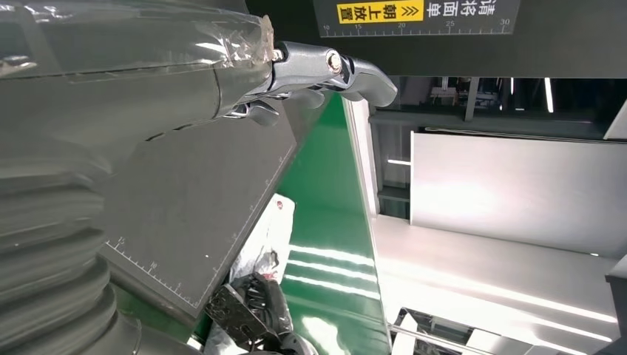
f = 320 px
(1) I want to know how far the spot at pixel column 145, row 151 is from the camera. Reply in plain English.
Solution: I'd estimate 0.270 meters.
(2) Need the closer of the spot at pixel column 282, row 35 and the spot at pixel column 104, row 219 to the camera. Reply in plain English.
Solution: The spot at pixel column 104, row 219 is nearer the lens.
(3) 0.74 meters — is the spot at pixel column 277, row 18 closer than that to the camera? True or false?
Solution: true
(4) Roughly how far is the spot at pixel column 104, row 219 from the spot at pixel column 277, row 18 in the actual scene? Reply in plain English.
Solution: Looks like 0.269 meters.
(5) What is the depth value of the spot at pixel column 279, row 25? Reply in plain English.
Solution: Approximately 0.364 meters.
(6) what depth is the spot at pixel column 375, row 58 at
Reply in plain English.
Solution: Roughly 0.350 meters from the viewpoint.
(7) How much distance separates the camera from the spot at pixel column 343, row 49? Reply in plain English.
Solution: Depth: 0.356 meters.
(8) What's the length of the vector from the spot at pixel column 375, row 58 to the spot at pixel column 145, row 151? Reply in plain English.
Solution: 0.251 meters or so.
